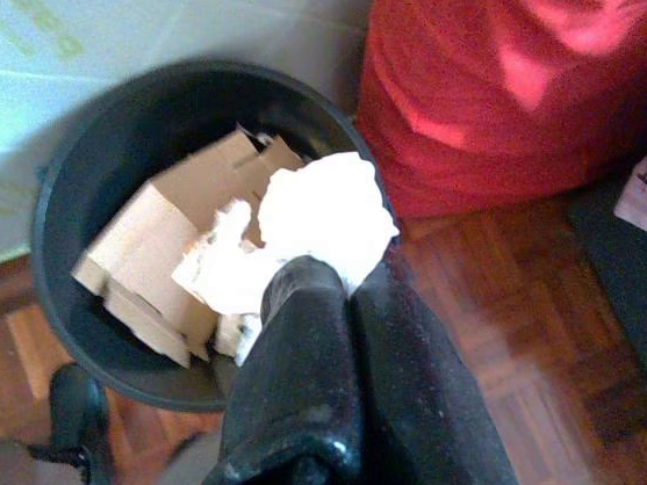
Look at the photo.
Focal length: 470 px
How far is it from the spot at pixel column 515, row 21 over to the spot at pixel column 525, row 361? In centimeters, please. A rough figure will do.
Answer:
about 51 cm
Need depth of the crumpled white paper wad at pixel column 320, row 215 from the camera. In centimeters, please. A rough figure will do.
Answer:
about 9 cm
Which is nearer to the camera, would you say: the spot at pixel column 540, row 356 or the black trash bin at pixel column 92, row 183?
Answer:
the black trash bin at pixel column 92, row 183
